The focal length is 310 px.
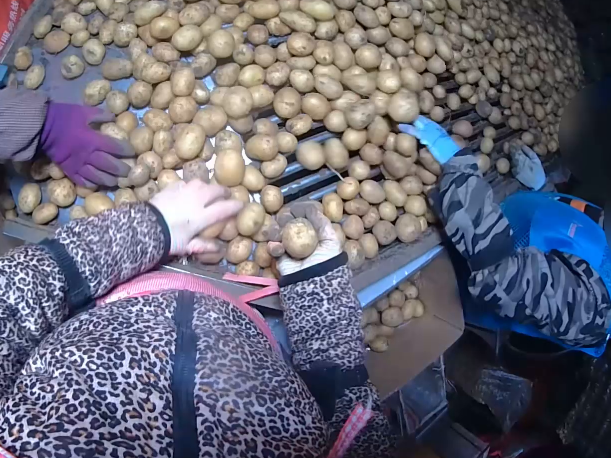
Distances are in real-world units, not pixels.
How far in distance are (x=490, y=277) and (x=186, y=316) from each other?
1.456 ft

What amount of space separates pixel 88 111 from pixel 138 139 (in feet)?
0.31

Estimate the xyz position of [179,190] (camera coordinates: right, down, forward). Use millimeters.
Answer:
(-169, -54, 390)

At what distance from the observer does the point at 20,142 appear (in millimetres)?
240

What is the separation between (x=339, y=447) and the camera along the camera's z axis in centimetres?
13.6

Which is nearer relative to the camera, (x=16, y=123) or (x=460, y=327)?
(x=16, y=123)

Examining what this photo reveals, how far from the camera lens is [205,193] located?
1.319 ft

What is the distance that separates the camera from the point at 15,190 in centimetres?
35.1

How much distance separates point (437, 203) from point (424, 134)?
12.1 centimetres

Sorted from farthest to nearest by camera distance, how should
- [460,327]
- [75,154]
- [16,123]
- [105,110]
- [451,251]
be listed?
1. [460,327]
2. [451,251]
3. [105,110]
4. [75,154]
5. [16,123]

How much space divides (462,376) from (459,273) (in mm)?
1534

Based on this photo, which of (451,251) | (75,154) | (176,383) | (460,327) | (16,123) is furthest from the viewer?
(460,327)

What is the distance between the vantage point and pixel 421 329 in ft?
2.39

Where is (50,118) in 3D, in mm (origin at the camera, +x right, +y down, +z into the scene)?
(-309, -154, 271)

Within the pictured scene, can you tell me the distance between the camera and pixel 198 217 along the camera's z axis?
15.17 inches

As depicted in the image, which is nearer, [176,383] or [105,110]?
[176,383]

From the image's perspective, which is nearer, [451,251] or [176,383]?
[176,383]

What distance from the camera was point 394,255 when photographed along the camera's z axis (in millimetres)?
549

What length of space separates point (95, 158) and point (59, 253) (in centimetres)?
16.8

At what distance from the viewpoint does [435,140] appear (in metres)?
0.50

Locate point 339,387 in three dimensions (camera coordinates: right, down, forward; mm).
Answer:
(48, 183, 327)

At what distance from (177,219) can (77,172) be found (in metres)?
0.17

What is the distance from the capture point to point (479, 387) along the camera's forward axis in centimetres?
138.6
